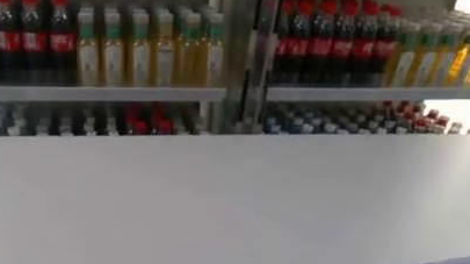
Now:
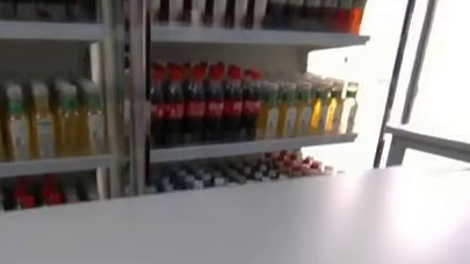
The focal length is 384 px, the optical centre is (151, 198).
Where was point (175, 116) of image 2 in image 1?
[298, 54]
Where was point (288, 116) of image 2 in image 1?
[424, 62]
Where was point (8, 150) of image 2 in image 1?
[129, 75]
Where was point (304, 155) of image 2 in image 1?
[428, 108]
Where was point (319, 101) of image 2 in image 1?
[467, 47]
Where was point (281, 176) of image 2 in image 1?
[399, 129]
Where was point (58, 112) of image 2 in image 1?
[178, 40]
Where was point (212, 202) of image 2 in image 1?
[345, 149]
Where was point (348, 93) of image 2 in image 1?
out of view
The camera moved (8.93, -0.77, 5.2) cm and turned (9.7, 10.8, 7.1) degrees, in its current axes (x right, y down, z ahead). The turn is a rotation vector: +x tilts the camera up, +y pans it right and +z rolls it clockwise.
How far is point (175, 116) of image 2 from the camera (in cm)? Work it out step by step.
Match in image 1: (298, 54)
Lens distortion: small
Corrected for the turn = (298, 54) rotated by (-9.7, -10.8, -7.1) degrees = (202, 118)
Shift in x = 202 - 175 = 27 px
Pixels from centre = 202 - 151 = 51 px
Depth = (focal length * move right - pixels from centre * move ahead) / shift = (384 * 8.93 - 51 * 5.2) / 27 = (3429.12 - 265.2) / 27 = 3163.92 / 27 = 117.2 cm
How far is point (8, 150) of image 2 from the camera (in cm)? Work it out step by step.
Match in image 1: (129, 75)
Lens distortion: small
Corrected for the turn = (129, 75) rotated by (-9.7, -10.8, -7.1) degrees = (46, 149)
Shift in x = 46 - 8 = 38 px
Pixels from centre = 46 - 151 = -105 px
Depth = (focal length * move right - pixels from centre * move ahead) / shift = (384 * 8.93 - (-105) * 5.2) / 38 = (3429.12 - (-546)) / 38 = 3975.12 / 38 = 104.6 cm
